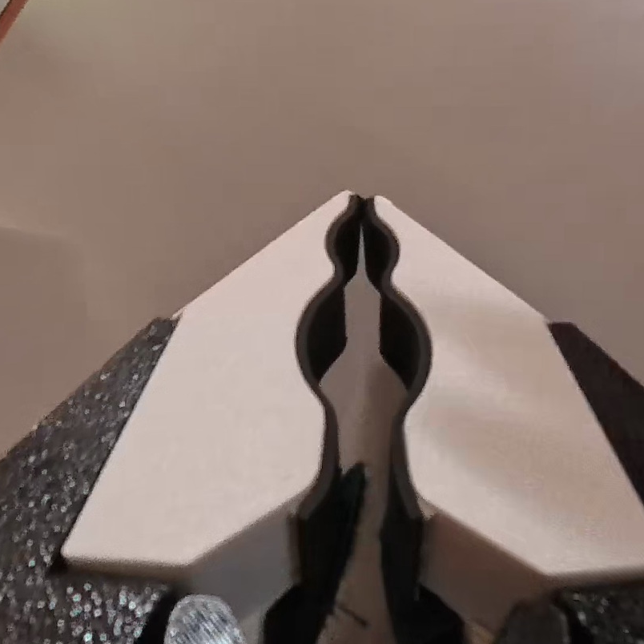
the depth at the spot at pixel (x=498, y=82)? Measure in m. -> Looks like 0.17m.
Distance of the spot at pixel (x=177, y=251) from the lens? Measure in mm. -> Maybe 215mm.
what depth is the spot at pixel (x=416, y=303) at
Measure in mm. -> Estimated at 99mm.
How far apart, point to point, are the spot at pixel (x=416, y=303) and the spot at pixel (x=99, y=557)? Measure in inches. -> Roughly 2in in a straight line.
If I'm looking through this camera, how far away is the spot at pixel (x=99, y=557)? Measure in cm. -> Close to 7cm.
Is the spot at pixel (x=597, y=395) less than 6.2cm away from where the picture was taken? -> nope
